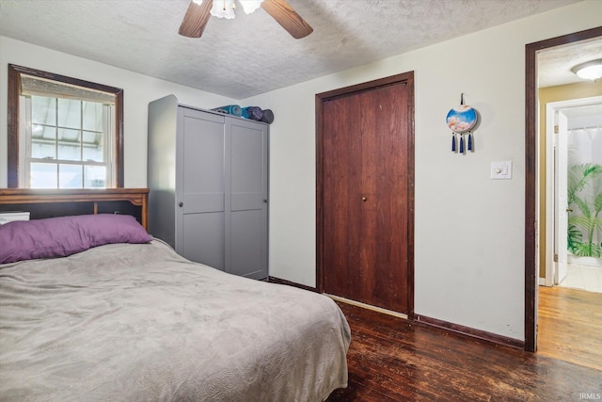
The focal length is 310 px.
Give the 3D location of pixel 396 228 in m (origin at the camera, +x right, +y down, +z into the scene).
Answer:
(0.90, 0.26, 2.89)

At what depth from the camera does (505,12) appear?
2.14m

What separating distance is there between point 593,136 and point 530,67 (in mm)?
3840

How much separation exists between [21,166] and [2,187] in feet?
0.73

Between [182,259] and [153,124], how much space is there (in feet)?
5.24

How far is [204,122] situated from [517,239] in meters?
3.02

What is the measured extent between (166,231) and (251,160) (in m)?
1.27

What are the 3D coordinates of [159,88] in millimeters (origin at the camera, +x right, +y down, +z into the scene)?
(-1567, -1239, 3383)

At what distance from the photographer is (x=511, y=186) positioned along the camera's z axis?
90.0 inches

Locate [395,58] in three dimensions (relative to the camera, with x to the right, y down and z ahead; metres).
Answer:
(0.88, -1.32, 2.85)

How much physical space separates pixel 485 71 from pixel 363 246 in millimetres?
1831

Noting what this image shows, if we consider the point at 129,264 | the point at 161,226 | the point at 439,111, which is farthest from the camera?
the point at 161,226

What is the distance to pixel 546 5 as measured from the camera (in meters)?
2.04

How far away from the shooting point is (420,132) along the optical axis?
8.87 feet

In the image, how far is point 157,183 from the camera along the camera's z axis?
3180 mm

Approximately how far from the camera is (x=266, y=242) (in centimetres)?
394

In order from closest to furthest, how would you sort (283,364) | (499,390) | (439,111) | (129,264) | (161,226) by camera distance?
1. (283,364)
2. (499,390)
3. (129,264)
4. (439,111)
5. (161,226)

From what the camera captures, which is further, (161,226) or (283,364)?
(161,226)

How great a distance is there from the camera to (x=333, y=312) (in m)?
1.65

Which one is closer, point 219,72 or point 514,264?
point 514,264

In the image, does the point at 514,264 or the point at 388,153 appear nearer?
the point at 514,264

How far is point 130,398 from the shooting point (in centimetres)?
87

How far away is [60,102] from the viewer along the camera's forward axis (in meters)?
2.76
